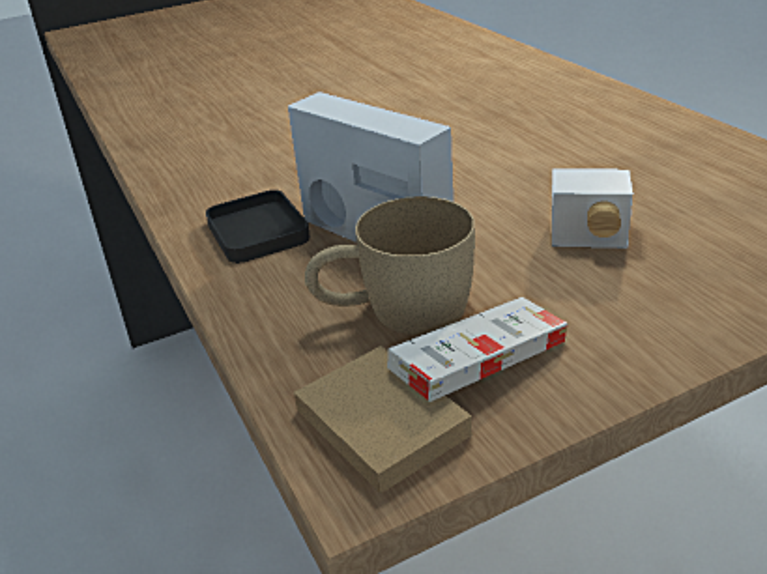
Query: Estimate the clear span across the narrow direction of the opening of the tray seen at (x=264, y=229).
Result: about 0.07 m
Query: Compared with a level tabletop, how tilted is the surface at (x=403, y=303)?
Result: about 83°
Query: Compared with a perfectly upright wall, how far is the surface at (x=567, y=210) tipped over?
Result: about 0°
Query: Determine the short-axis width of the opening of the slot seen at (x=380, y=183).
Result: about 0.02 m
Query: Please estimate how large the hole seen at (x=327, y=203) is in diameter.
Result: about 0.05 m
